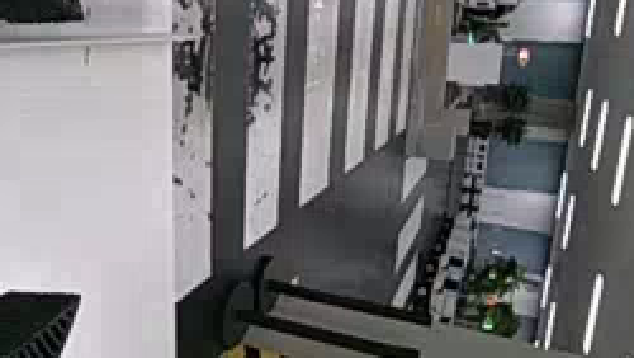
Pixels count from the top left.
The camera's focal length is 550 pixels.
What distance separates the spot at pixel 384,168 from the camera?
5.60 metres

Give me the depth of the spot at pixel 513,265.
10.53 metres

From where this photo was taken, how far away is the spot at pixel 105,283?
0.56 metres

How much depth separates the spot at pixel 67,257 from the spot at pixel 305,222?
3.04 metres

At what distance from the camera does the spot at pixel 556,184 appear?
14.04 metres

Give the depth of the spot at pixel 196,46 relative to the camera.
2.02 metres

